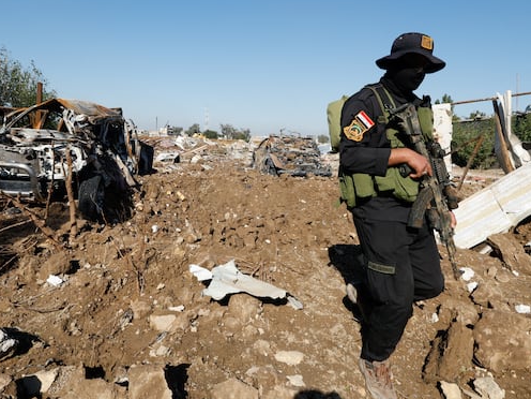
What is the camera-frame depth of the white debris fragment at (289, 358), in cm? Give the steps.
Edges: (274, 356), (304, 357)
Physical size parallel to the image plane ≈ 17.7 cm
Size in the image = √((304 - 274)² + (357 - 356)²) = 30 px
Focal length ≈ 380 px
Depth = focal length × physical size / size in the image = 380 × 17.7 / 30 = 224.2 cm
